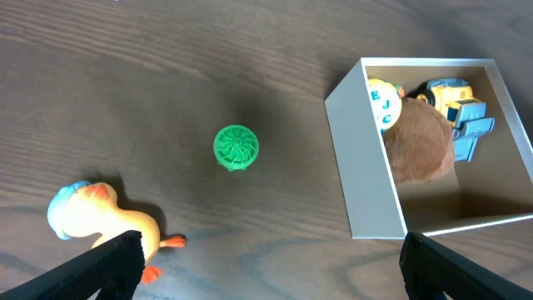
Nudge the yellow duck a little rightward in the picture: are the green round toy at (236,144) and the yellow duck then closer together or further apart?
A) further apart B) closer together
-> B)
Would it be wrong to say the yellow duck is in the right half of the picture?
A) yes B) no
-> A)
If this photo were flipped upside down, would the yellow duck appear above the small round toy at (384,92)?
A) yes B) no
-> A)
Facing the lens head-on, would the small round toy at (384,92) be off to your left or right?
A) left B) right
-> A)
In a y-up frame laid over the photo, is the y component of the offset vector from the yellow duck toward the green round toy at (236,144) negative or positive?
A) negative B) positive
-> B)
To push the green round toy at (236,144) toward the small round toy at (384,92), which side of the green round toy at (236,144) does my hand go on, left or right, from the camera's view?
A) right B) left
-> B)
